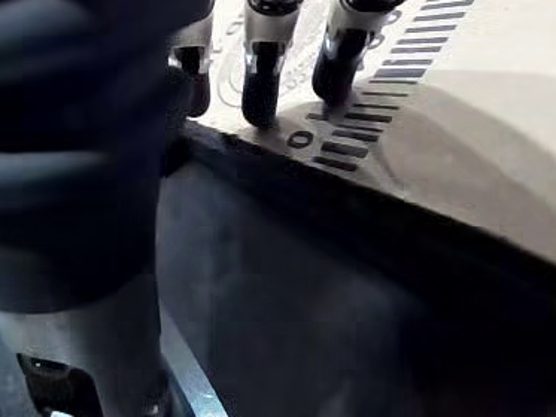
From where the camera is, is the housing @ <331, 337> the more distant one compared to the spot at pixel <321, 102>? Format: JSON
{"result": false}
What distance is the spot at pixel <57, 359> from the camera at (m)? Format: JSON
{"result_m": 0.068}
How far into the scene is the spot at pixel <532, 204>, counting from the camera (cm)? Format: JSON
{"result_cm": 9.9}
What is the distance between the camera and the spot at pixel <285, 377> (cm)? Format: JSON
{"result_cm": 10.4}
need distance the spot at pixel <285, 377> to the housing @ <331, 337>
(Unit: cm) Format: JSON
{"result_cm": 1.4}
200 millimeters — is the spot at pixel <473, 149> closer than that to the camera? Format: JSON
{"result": true}
